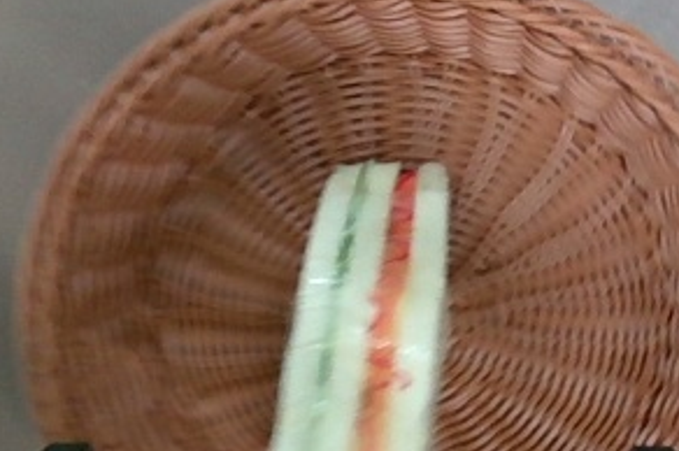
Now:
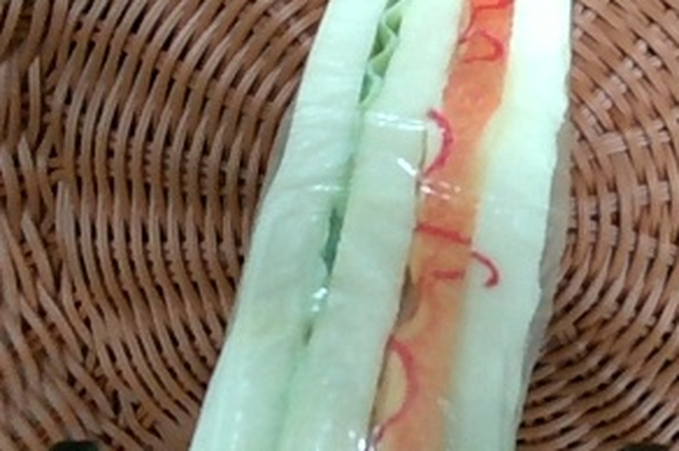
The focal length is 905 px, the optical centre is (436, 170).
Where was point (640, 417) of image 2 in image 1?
[528, 432]
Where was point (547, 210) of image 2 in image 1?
[434, 345]
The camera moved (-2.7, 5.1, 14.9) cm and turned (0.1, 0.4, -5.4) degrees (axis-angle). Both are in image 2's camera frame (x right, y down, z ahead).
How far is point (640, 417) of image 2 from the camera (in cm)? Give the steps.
Same point in image 1: (528, 432)
Lens distortion: small
Without the rotation = (528, 432) rotated by (-0.1, -0.4, 5.4) degrees = (497, 441)
Disparity in x = 497 - 640 = -143 px
Pixels from centre = 497 - 436 = 61 px
Depth = (focal length * move right - pixels from centre * move ahead) / disparity = (905 * (-2.7) - 61 * 14.9) / (-143) = (-2443.5 - 908.9) / (-143) = -3352.4 / (-143) = 23.4 cm
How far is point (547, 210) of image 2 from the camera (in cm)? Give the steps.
Same point in image 1: (434, 345)
Lens distortion: small
Without the rotation = (434, 345) rotated by (-0.1, -0.4, 5.4) degrees = (411, 345)
Disparity in x = 411 - 547 = -136 px
Pixels from centre = 411 - 436 = -25 px
Depth = (focal length * move right - pixels from centre * move ahead) / disparity = (905 * (-2.7) - (-25) * 14.9) / (-136) = (-2443.5 - (-372.5)) / (-136) = -2071 / (-136) = 15.2 cm
